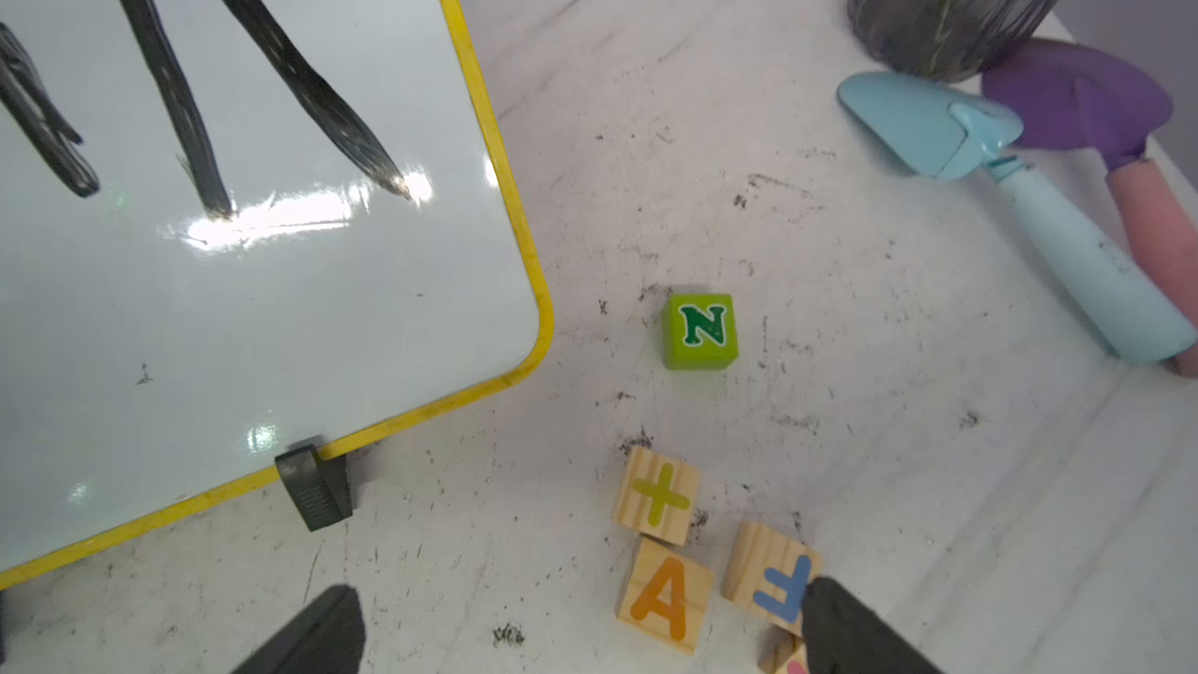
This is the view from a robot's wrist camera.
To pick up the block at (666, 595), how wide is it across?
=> 3.1 centimetres
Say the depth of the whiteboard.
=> 15.5 centimetres
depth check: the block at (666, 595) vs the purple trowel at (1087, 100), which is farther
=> The purple trowel
